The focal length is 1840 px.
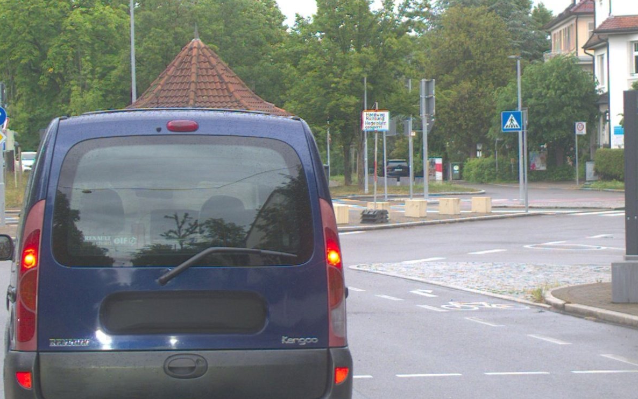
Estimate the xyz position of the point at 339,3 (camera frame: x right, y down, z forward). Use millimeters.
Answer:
(840, -8008, 75800)

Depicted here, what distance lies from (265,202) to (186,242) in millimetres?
415

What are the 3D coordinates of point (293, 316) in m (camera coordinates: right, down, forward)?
(-0.11, 0.51, 8.07)

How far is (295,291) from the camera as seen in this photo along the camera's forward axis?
813 centimetres

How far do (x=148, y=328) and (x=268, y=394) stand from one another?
615 millimetres

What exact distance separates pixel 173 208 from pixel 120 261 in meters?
0.33

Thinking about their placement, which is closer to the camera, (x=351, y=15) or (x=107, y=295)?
(x=107, y=295)

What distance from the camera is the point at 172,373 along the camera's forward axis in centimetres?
797

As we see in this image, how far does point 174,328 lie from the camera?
8039 mm

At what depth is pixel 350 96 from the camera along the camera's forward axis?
74.8 metres

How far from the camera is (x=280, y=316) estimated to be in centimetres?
805

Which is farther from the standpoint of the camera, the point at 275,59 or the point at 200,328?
the point at 275,59

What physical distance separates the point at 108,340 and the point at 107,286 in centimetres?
23

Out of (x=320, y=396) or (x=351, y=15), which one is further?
(x=351, y=15)

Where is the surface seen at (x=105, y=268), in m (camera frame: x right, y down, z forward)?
(-0.91, 0.29, 7.83)

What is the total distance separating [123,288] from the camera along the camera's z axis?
7.99m

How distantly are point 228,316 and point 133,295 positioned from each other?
427 millimetres

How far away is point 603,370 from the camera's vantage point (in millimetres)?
14387

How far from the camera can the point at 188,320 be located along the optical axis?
8007mm

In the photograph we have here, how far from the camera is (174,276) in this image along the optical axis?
7974mm

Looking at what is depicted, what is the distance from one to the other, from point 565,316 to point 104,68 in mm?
60064
